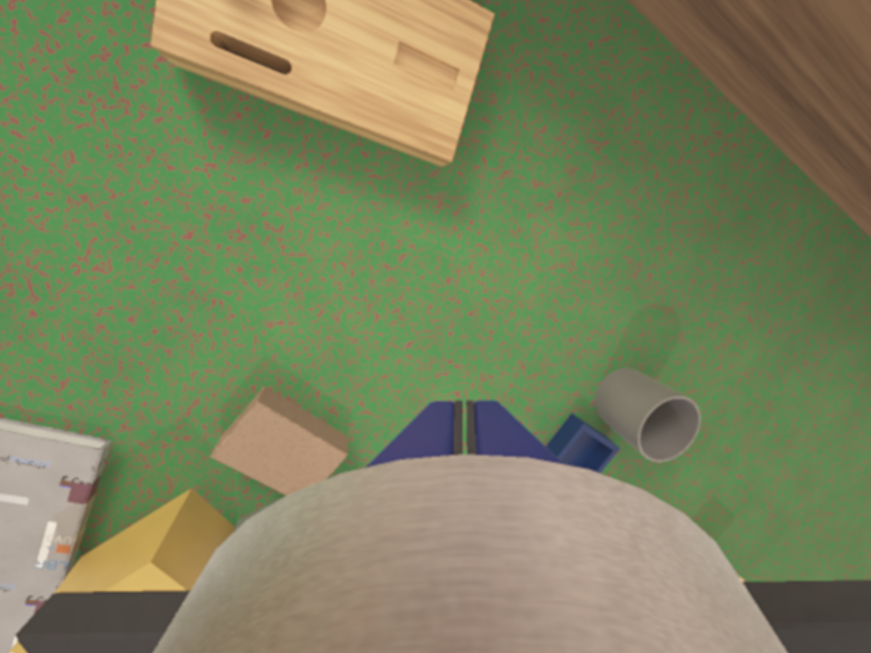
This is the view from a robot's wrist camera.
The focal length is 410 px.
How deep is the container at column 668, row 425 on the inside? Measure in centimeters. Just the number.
6.0
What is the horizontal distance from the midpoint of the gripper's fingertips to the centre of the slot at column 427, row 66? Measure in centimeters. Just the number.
12.9
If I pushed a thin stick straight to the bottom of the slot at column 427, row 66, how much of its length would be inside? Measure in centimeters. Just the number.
0.4
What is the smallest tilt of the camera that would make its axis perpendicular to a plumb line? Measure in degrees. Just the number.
70
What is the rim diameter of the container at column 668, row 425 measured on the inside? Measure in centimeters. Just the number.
5.6
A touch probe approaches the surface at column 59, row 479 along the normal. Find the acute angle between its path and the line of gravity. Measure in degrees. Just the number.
0
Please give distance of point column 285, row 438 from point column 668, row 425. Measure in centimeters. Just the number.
31.7
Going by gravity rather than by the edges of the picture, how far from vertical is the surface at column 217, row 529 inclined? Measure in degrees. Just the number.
0
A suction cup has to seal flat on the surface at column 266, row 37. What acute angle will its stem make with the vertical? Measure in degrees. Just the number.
0
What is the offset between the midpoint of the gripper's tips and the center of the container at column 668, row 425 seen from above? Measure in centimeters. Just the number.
24.6
